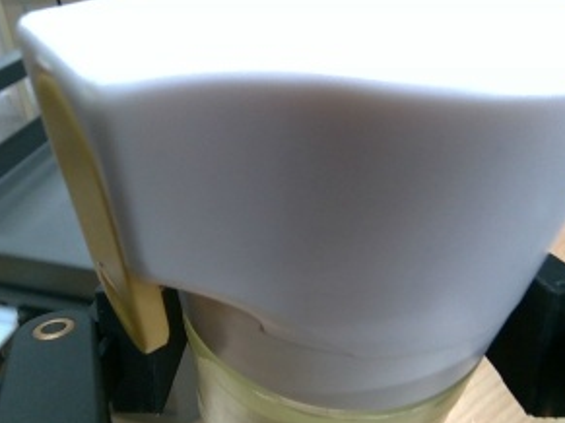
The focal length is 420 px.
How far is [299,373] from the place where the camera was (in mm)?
66

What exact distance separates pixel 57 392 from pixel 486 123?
0.194 ft

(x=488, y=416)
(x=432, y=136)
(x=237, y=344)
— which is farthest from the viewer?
(x=488, y=416)

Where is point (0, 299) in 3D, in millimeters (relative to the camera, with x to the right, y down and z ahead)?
(-135, 42, 201)

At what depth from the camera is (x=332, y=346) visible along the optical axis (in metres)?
0.06

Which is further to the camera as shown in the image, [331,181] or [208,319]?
[208,319]

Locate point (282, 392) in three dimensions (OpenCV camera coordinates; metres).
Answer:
(0.000, 0.030, 0.070)

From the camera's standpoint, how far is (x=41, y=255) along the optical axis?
0.19 metres

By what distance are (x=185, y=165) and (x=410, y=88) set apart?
2.6 centimetres

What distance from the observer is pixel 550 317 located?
7.0cm

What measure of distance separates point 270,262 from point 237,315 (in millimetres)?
13

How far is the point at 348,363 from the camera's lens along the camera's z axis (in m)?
0.06

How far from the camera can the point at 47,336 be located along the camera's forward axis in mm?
64

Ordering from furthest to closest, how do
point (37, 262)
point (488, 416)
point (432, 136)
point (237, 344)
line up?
point (488, 416) → point (37, 262) → point (237, 344) → point (432, 136)

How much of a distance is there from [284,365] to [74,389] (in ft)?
0.10

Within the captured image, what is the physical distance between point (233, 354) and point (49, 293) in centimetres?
16.8

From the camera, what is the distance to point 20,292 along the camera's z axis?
20.3 cm

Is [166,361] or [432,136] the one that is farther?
[166,361]

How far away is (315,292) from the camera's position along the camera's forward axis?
56mm

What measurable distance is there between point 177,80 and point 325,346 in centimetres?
4.1

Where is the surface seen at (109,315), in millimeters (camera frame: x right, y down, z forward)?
(-30, 18, 72)

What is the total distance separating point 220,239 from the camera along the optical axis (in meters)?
0.05

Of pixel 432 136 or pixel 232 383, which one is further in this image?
pixel 232 383
